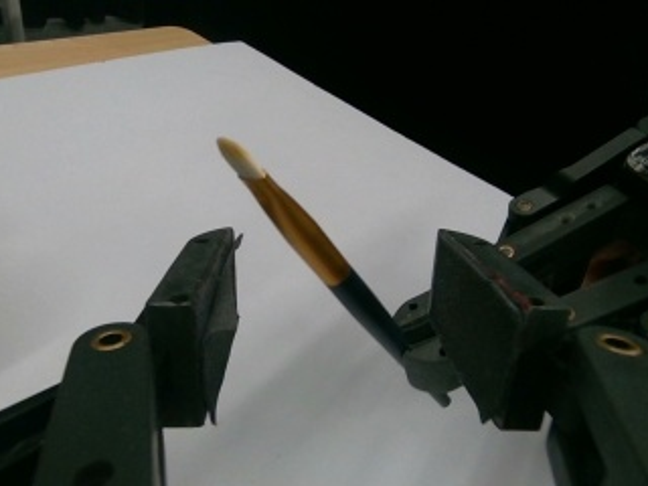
What's the depth to the spot at pixel (294, 290), in m? Around 0.272 m.
If you stretched a string from the paintbrush seen at (308, 237) straight to the spot at pixel (294, 290), how long would it be, in m? Around 0.179 m.
Quick one: depth of the paintbrush seen at (308, 237), in m? Around 0.095 m.
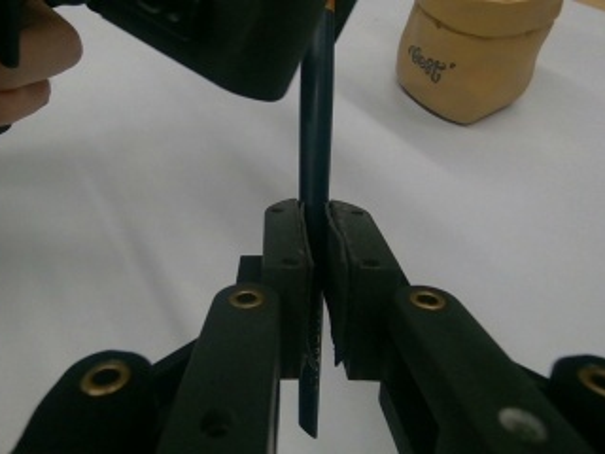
What's the depth to the tan cup seen at (471, 57), in m? Around 0.232 m.
If you stretched a string from the spot at pixel (16, 415) straight to the tan cup seen at (471, 57), how long would it be, in m? Around 0.284 m.
Quick one: depth of the spot at pixel (118, 80), in m? Around 0.317 m.
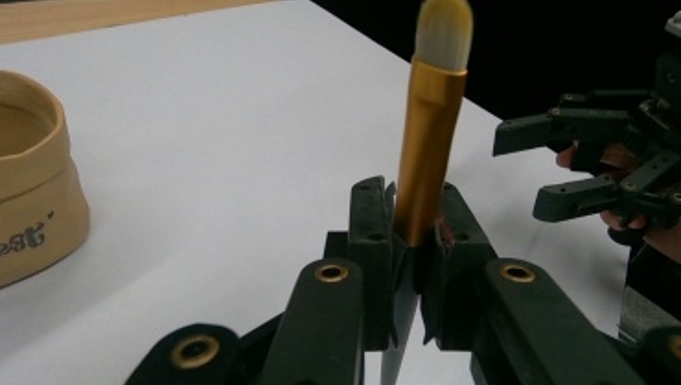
What's the depth to the makeup brush seen at (429, 144), in m? Around 0.076 m.
If you stretched a string from the spot at pixel (229, 218) straight to the makeup brush seen at (429, 144), how long would it be, in m? Around 0.211 m.
Quick one: depth of the spot at pixel (380, 210), in m? Around 0.091 m.
